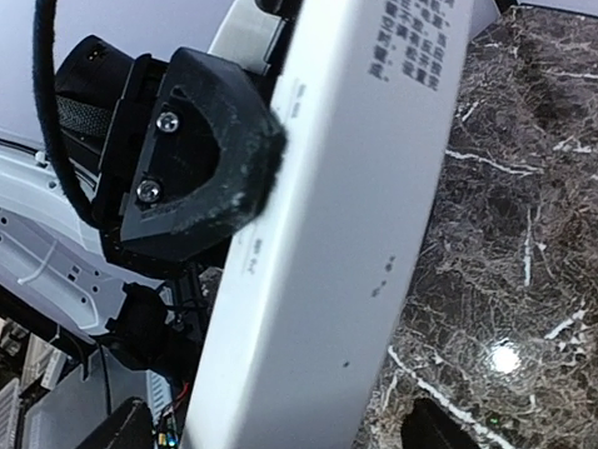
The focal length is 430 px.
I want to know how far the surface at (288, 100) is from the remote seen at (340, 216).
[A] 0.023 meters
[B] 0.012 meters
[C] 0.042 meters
A
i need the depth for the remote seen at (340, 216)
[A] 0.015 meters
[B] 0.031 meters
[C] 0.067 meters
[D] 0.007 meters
C
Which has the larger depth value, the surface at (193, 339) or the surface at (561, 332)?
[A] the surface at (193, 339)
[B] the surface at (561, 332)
A
